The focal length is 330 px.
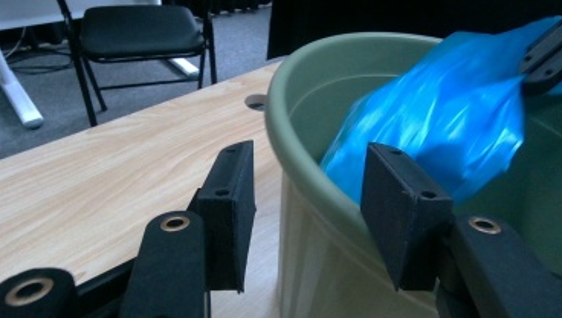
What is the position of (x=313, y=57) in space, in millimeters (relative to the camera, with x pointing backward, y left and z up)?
(-213, -21, 65)

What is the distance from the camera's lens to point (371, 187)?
97 millimetres

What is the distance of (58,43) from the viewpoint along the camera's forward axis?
178.5 cm

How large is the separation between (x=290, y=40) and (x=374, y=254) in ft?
5.303

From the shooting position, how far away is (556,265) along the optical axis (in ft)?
0.688

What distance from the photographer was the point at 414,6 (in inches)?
52.90

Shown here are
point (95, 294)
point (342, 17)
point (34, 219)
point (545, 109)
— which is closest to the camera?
point (95, 294)

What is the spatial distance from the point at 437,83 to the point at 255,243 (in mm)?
218

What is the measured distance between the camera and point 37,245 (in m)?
0.300

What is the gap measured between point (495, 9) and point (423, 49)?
1.160m

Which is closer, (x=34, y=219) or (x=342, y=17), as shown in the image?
(x=34, y=219)

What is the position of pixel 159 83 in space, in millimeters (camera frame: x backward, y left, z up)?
(-1410, 517, 322)

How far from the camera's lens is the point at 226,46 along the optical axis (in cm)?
208.2

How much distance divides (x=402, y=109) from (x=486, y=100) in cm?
4.4

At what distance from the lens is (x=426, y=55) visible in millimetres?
220

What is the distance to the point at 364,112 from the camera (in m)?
0.205

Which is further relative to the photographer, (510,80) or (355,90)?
(355,90)
